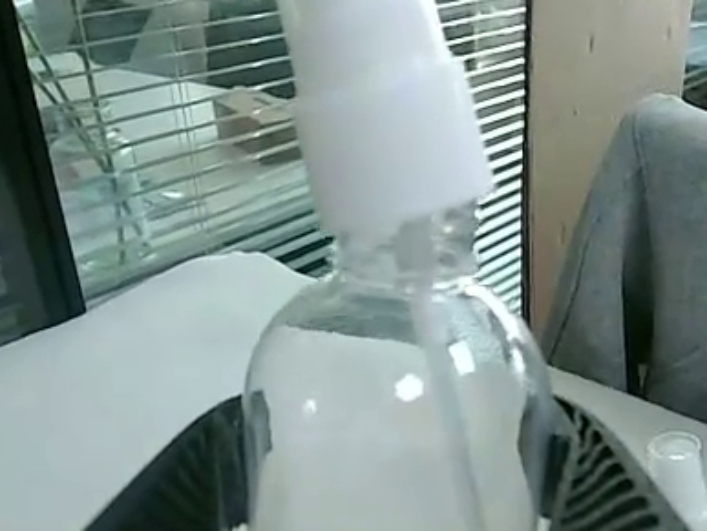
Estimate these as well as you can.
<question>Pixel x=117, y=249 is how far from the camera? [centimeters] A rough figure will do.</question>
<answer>79 centimeters.</answer>
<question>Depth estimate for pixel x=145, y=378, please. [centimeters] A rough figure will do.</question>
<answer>61 centimeters.</answer>
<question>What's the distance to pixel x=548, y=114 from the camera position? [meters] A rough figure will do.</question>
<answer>0.90 meters.</answer>
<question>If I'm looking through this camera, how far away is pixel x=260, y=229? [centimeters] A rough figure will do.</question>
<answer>89 centimeters.</answer>
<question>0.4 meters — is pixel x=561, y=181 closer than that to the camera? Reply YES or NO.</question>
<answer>NO.</answer>
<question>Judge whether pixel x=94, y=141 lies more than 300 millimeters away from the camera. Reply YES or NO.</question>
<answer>YES.</answer>
